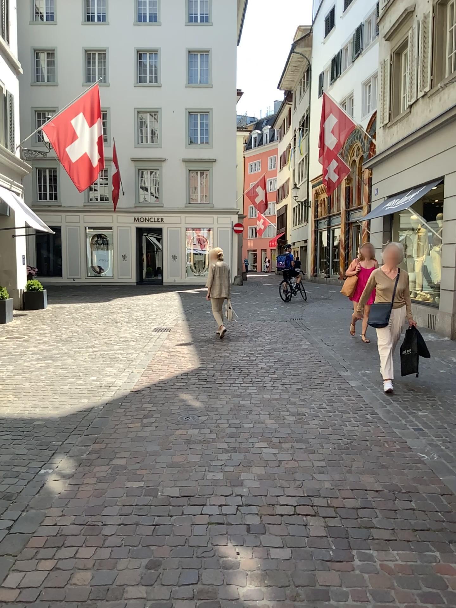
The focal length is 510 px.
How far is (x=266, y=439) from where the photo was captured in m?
4.09

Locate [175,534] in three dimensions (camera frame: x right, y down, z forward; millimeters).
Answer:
(-288, 1258, 2742)

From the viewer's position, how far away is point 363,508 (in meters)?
3.05

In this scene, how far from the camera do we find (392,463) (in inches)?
147

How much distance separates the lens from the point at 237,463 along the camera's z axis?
143 inches

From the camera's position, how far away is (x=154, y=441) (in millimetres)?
4055

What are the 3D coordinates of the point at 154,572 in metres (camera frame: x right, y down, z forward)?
(-0.36, 1.30, 2.43)

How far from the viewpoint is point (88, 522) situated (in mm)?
2883

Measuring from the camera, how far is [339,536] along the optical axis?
108 inches

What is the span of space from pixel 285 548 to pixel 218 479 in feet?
2.78

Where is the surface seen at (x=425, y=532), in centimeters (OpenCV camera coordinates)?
(109, 128, 281)

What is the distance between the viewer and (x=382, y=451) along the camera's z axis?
12.9ft

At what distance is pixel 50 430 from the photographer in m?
4.37

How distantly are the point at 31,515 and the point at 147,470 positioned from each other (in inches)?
32.2
